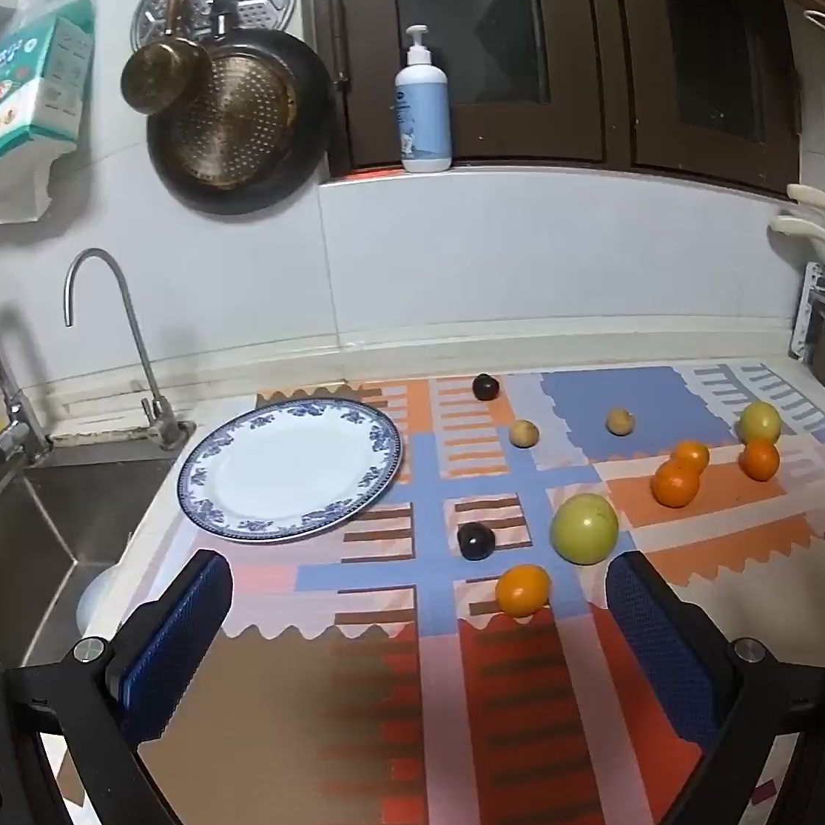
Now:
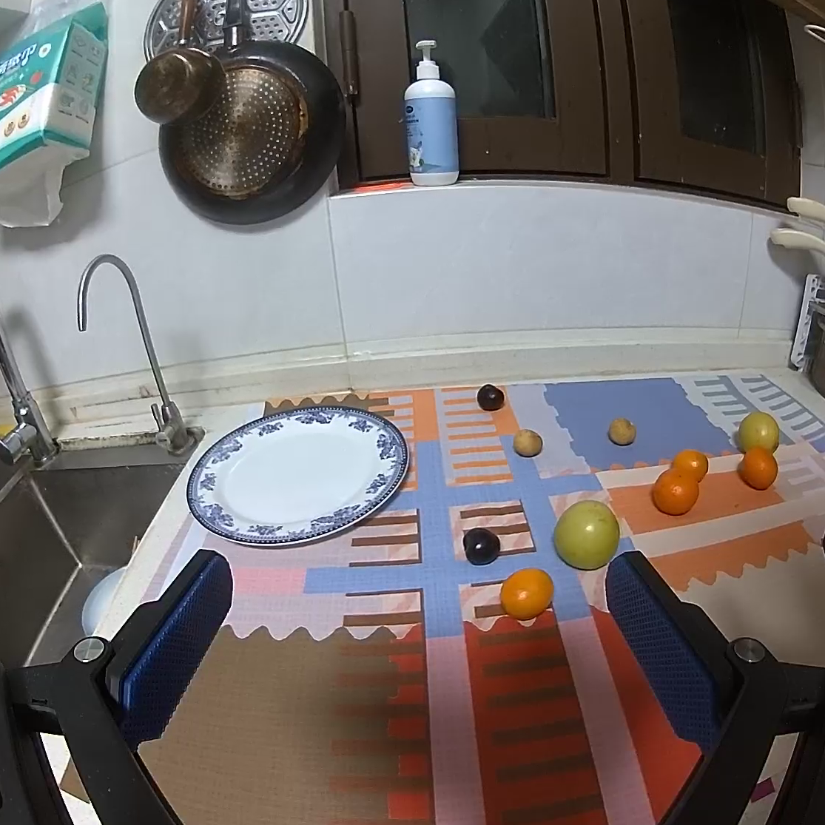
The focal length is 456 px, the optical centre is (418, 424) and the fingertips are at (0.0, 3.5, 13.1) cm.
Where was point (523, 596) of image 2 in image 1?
[519, 592]
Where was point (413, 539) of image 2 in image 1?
[406, 534]
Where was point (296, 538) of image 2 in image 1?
[287, 533]
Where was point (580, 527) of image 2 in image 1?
[578, 521]
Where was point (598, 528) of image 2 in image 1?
[597, 522]
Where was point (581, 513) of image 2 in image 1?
[578, 507]
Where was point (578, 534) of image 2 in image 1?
[575, 528]
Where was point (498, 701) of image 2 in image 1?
[494, 702]
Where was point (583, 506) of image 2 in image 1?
[581, 499]
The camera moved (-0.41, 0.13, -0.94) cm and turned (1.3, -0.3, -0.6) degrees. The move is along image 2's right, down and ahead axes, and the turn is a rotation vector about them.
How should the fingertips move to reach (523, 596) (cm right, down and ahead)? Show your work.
Same point in image 1: (519, 592)
Lens distortion: too large to triangulate
Depth ≈ 26.2 cm
Right of the camera ≈ 6.5 cm
Down from the camera ≈ 10.6 cm
From the fingertips = (right, down, depth) − fingertips = (6.5, 10.6, 26.2) − (0.0, 3.5, 13.1) = (6.5, 7.1, 13.1) cm
Would closing now pinch that exact spot? no
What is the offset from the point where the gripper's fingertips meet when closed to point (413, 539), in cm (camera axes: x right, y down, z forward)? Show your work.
Same point in image 1: (406, 534)
Lens distortion: small
With the camera's turn undone = (406, 534) rotated by (-1.3, 0.3, 0.6) degrees = (407, 545)
Shift in x = 407 − 413 = -6 px, too small to triangulate
Depth ≈ 34.3 cm
Right of the camera ≈ -0.4 cm
Down from the camera ≈ 8.8 cm
From the fingertips = (right, down, depth) − fingertips = (-0.4, 8.8, 34.3) − (0.0, 3.5, 13.1) = (-0.4, 5.3, 21.2) cm
Would closing now pinch that exact spot? no
